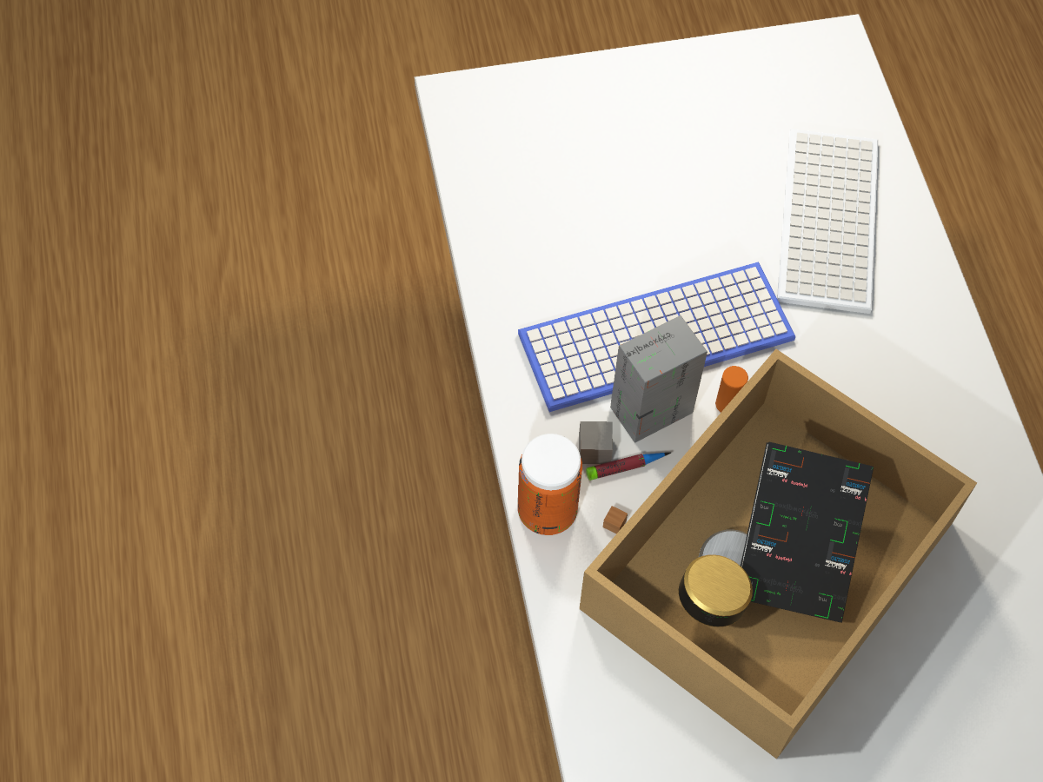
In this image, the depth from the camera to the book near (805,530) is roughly 1.9 m.
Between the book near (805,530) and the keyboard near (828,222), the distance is 0.5 m.
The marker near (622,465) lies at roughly 2.0 m from the camera.
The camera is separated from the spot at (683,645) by 1.8 m.
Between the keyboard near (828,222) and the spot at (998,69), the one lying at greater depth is the spot at (998,69).
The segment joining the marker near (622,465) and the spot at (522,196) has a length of 0.5 m.
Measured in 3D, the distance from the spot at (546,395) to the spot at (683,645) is 0.4 m.
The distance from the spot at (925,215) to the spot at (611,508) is 0.7 m.
